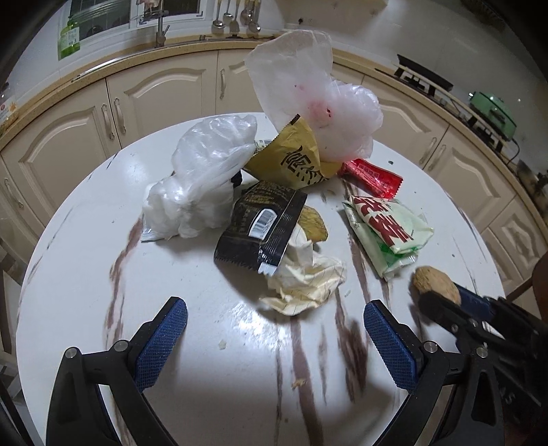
Would you say the red wrapper at <372, 177> sits under 17 cm away from the camera? Format: JSON
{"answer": false}

Which is closer: the green packet at <387, 230>, the crumpled tissue at <305, 281>? Format: JSON
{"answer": "crumpled tissue"}

Depth check: which is nearer the camera, the yellow bag at <291, 158> or the black wrapper at <260, 226>? Format: JSON
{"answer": "black wrapper"}

distance from camera to the spot at pixel <289, 301>? (Unit: centimeters) Format: JSON
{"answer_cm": 12.7}

Work out how far the spot at pixel <99, 258> is from the camera's viewpoint. (Unit: centimeters) Format: JSON
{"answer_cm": 14.1}

Roughly how far is the spot at pixel <355, 99> from the red wrapper at <372, 177> in the actual scene? (Unit: centimeters) Format: JSON
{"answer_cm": 9.6}

i need the depth for the spot at pixel <222, 365>
(Unit: centimeters) Format: JSON
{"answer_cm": 11.7}

